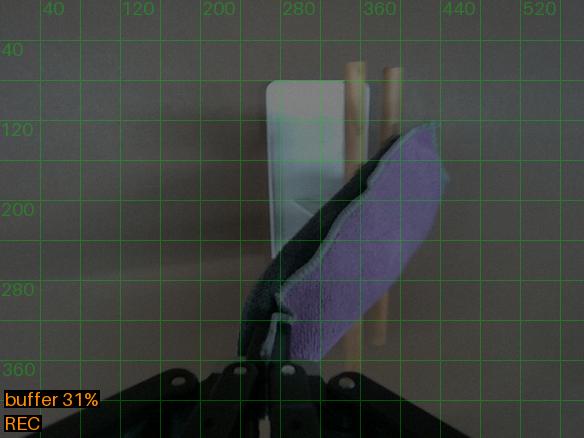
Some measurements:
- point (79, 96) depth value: 30.1 cm.
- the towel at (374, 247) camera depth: 21.1 cm.
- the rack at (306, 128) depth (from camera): 35.8 cm.
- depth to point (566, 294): 52.8 cm.
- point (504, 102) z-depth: 41.5 cm.
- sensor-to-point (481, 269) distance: 47.2 cm.
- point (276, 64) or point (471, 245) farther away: Point (471, 245).
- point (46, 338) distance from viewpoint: 34.5 cm.
